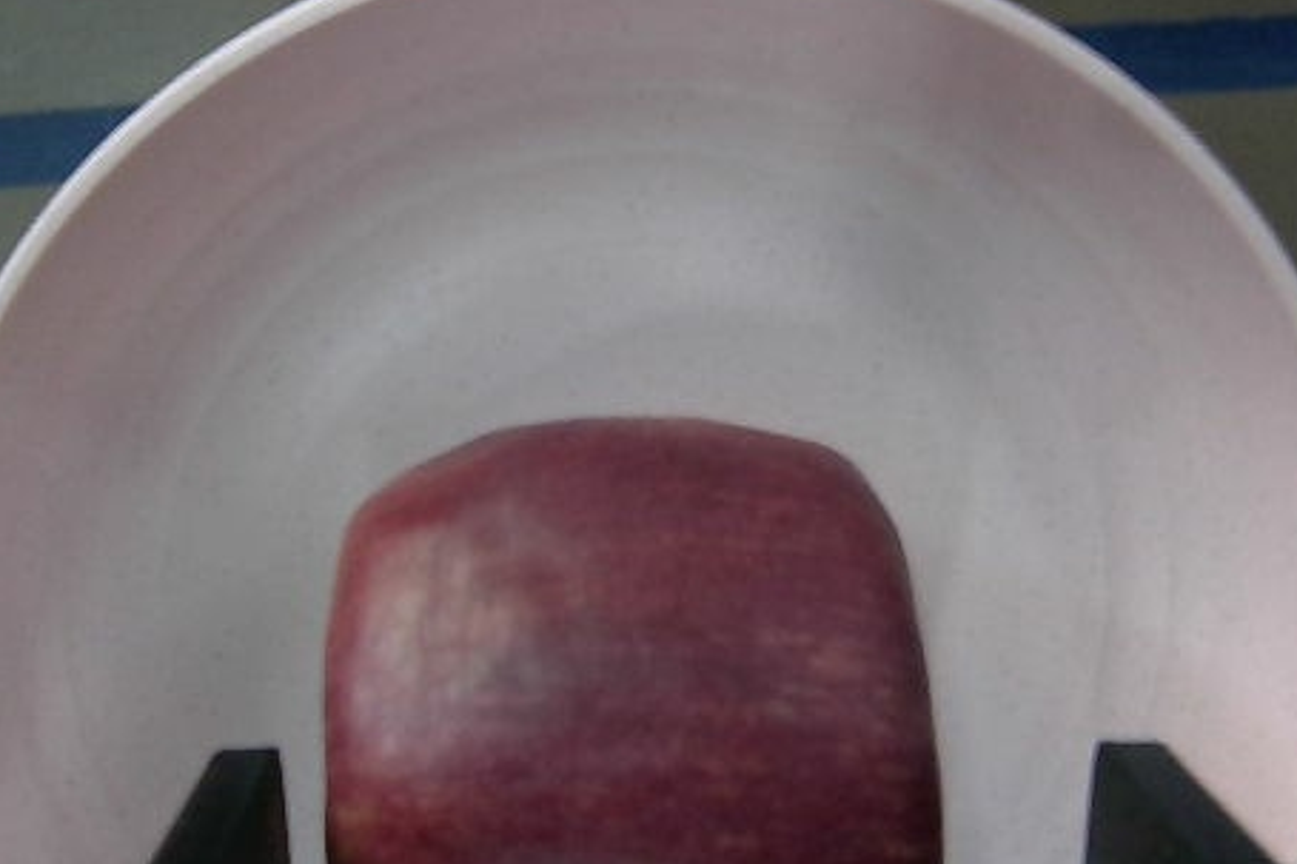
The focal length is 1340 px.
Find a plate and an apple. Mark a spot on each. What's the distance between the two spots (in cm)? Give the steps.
Plate: pixel (765, 178), depth ≈ 18.0 cm
Apple: pixel (631, 757), depth ≈ 12.7 cm
Offset across the image ≈ 6.9 cm
Depth offset = 18.0 - 12.7 = 5.3 cm
Total distance = √(offset across the image² + depth offset²) = √(6.9² + 5.3²) = 8.7 cm
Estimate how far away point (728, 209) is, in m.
0.183
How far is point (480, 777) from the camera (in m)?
0.129
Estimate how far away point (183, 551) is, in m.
0.194
